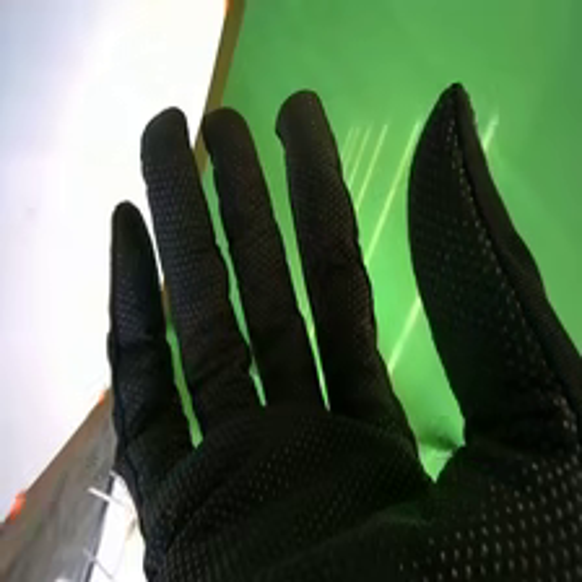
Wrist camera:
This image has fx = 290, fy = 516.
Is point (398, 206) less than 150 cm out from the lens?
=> Yes.
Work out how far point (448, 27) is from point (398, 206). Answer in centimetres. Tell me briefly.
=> Point (448, 27) and point (398, 206) sit about 25.4 cm from each other.
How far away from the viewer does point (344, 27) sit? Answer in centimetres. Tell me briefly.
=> Looking through the camera, point (344, 27) is about 72.7 cm away.
